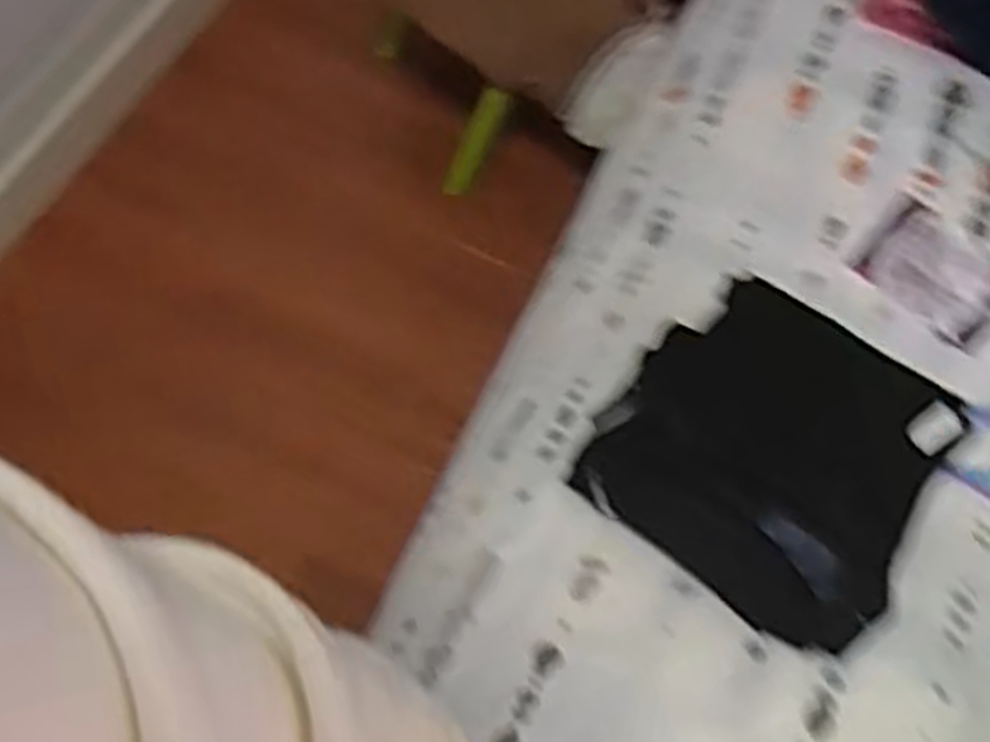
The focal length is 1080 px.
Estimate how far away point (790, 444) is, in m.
0.660
